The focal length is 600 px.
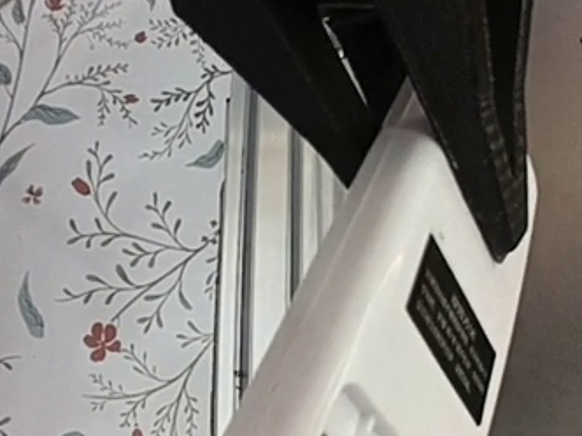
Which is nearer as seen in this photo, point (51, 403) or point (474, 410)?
point (474, 410)

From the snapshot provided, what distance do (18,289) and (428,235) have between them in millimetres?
231

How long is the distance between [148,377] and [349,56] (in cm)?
20.7

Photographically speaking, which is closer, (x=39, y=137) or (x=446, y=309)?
(x=446, y=309)

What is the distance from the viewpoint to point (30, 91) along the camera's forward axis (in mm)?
298

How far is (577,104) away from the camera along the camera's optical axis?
53.8cm

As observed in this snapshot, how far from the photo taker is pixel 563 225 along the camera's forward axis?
0.464m

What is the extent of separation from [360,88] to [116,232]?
0.664ft

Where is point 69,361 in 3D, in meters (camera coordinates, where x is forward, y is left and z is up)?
(0.265, 0.105, -0.067)

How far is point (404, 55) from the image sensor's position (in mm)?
94

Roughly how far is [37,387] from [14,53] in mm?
179

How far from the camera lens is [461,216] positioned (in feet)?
0.347

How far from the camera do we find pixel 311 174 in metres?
0.364

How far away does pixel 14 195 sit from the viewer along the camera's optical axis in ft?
0.912

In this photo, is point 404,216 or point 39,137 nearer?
point 404,216

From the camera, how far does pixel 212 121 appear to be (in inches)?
13.52

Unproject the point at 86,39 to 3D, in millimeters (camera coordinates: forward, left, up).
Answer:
(323, 119, 103)

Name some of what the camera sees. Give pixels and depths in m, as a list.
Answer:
- black label [451,326]: 0.097 m
